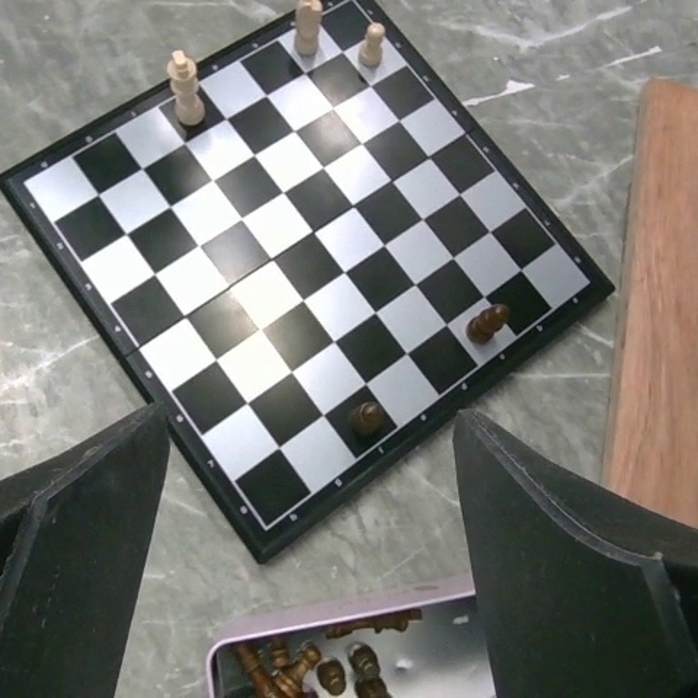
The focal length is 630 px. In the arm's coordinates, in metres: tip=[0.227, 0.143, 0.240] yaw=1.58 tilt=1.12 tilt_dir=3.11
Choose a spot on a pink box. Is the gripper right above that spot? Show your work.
Pink box: at (431, 655)
Spot straight below the gripper: (291, 472)
Error right in the image ≈ 0.081 m
Error up in the image ≈ -0.102 m
Image right, in the arm's axes = (cos(yaw), sin(yaw)) = (cos(1.58), sin(1.58)) = (-0.009, 1.000)
Image up, in the arm's axes = (-sin(yaw), cos(yaw)) = (-1.000, -0.009)
Move = error right × image right + error up × image up = 0.081 × (-0.009, 1.000) + (-0.102) × (-1.000, -0.009) = (0.101, 0.082) m
Goal = tip + move = (0.227, 0.143) + (0.101, 0.082) = (0.328, 0.225) m
Length of the move = √(0.101² + 0.082²) = 0.130 m
Lined up (within 0.02 m)? 0.130 ≥ 0.02, so no
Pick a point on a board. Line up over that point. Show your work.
Board: at (284, 243)
Spot straight below the gripper: (291, 472)
Error right in the image ≈ -0.008 m
Error up in the image ≈ 0.139 m
Image right, in the arm's axes = (cos(yaw), sin(yaw)) = (cos(1.58), sin(1.58)) = (-0.009, 1.000)
Image up, in the arm's axes = (-sin(yaw), cos(yaw)) = (-1.000, -0.009)
Move = error right × image right + error up × image up = -0.008 × (-0.009, 1.000) + 0.139 × (-1.000, -0.009) = (-0.139, -0.009) m
Goal = tip + move = (0.227, 0.143) + (-0.139, -0.009) = (0.088, 0.134) m
Length of the move = √((-0.139)² + (-0.009)²) = 0.139 m
Lined up before the move (within 0.02 m)? 0.139 ≥ 0.02, so no
